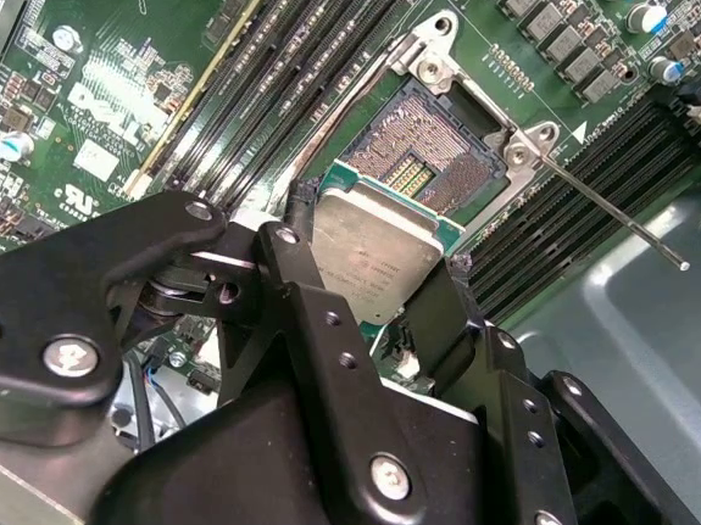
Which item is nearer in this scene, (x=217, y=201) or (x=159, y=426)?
(x=217, y=201)

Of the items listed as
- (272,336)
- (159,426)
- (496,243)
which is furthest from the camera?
(159,426)

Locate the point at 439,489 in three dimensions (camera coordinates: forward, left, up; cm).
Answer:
(7.5, -1.4, -3.5)

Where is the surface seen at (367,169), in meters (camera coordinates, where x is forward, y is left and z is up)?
(0.181, -0.006, 0.035)

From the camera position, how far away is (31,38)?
154 millimetres

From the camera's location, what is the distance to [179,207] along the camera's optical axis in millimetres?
104

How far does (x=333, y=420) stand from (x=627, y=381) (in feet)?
0.483

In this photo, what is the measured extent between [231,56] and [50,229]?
4.00 inches

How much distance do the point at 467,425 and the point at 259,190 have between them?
4.86 inches

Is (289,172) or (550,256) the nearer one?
(289,172)

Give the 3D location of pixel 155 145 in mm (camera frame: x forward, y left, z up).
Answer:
(174, 71, 43)

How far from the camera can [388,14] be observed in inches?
5.98

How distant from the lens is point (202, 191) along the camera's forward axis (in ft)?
0.595

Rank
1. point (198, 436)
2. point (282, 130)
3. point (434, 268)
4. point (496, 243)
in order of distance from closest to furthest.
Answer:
point (198, 436) → point (434, 268) → point (282, 130) → point (496, 243)

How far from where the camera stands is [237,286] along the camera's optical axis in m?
0.112

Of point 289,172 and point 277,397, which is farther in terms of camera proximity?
point 289,172

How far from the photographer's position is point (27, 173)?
0.582ft

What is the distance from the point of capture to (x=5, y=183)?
17.9cm

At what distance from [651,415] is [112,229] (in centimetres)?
17.1

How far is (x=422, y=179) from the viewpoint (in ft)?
0.612

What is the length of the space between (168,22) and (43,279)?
118 mm

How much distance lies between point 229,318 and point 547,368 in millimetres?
146

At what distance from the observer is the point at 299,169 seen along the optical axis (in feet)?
0.593
